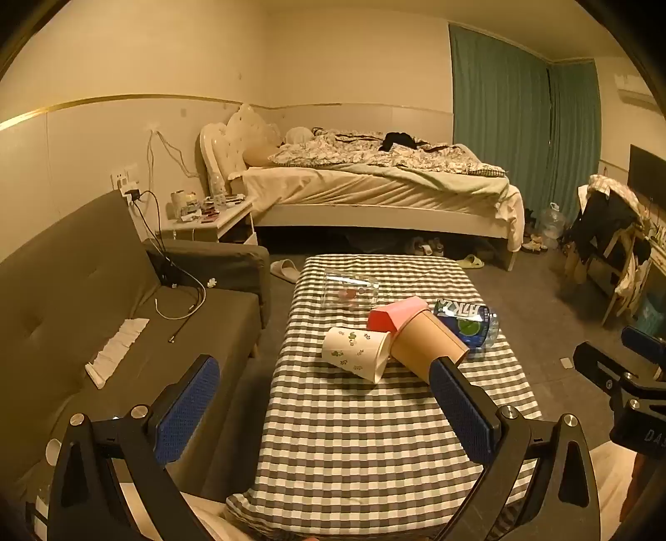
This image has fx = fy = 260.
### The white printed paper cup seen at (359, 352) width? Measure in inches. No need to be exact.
2 in

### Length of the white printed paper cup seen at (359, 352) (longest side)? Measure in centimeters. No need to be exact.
9 cm

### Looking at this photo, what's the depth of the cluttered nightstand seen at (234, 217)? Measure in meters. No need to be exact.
1.23 m

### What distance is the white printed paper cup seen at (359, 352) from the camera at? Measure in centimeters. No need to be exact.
31 cm

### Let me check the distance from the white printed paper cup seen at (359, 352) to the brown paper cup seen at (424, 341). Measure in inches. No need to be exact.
3 in

